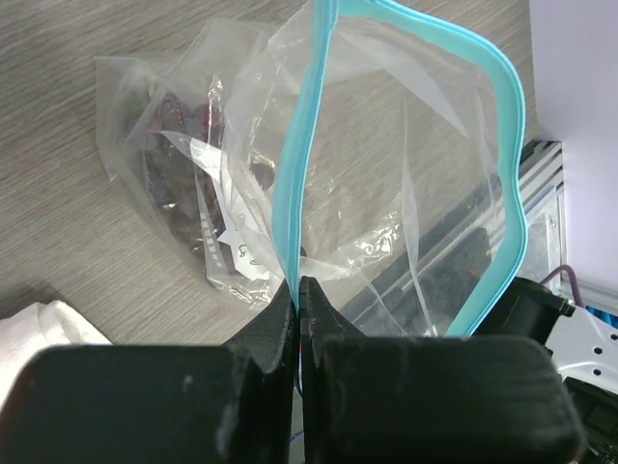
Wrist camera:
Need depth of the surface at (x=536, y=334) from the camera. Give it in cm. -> 36 cm
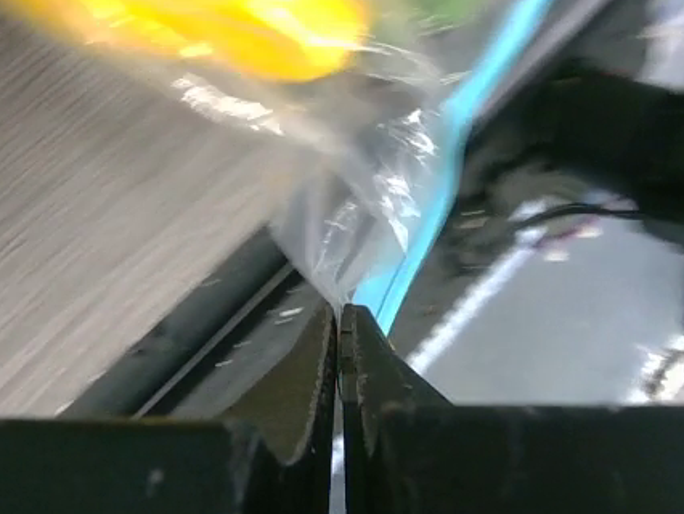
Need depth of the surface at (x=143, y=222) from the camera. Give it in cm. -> 22 cm
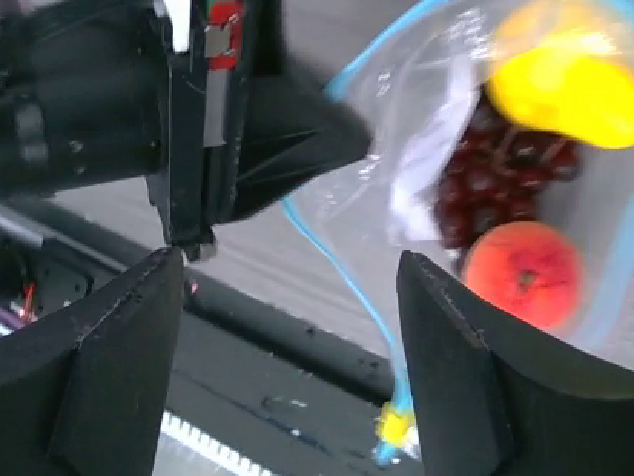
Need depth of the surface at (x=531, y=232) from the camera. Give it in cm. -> 35 cm
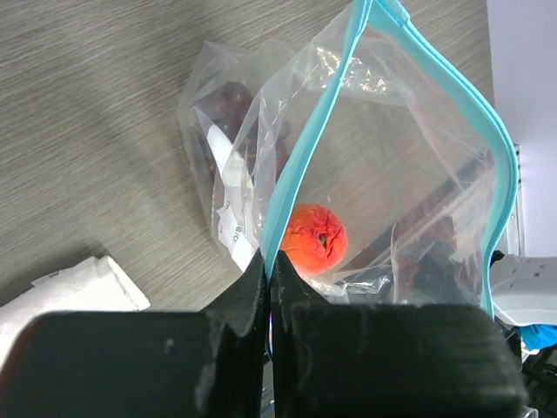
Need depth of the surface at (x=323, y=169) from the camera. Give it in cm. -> 39 cm
